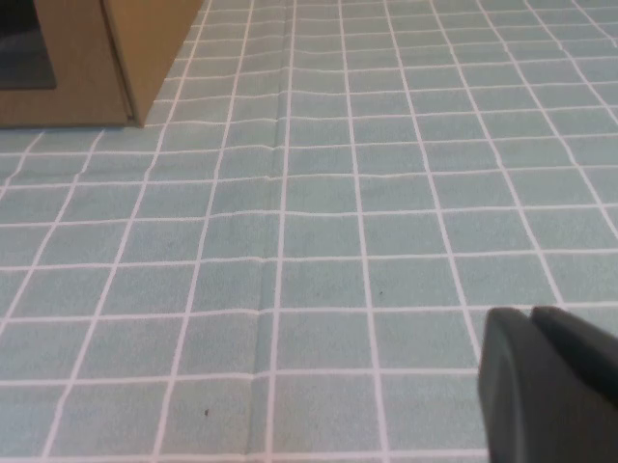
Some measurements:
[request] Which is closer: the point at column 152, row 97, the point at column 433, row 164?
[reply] the point at column 433, row 164
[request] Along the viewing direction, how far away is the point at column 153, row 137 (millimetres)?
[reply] 442 millimetres
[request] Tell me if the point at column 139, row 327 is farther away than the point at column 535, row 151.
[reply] no
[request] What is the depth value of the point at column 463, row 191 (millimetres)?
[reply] 370 millimetres
